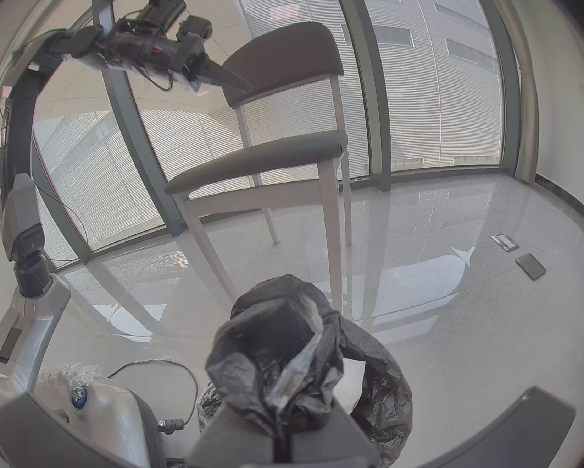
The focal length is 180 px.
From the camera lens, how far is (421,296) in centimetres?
47.0

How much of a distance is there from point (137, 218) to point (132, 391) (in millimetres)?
1311

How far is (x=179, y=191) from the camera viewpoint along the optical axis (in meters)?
0.333

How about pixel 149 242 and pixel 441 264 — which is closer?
pixel 441 264

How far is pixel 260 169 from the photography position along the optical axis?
0.263 metres

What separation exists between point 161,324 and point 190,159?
3.426 feet

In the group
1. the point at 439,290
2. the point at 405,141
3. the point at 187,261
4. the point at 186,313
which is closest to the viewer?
the point at 439,290

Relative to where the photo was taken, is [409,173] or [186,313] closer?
[186,313]

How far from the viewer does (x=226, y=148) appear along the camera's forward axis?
3.627ft

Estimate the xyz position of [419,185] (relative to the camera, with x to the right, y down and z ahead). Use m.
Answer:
(0.870, -0.337, 1.104)

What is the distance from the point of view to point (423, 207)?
0.881 meters

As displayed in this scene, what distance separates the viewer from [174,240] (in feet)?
3.730

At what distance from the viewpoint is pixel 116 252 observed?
1267mm

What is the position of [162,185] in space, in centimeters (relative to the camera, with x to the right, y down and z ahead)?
(-89.4, -35.7, 108.2)

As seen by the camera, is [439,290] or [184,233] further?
[184,233]

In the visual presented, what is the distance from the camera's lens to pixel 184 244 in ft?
3.445

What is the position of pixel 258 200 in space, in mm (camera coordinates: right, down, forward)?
(-59, -59, 316)

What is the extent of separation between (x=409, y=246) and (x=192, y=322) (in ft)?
2.871

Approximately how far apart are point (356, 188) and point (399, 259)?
704 millimetres

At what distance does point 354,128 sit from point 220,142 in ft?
2.841

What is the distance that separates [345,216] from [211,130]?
99.5cm

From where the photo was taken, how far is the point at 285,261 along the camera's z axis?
74.2 centimetres

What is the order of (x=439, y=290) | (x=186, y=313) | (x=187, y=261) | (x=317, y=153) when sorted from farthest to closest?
(x=187, y=261) → (x=186, y=313) → (x=439, y=290) → (x=317, y=153)
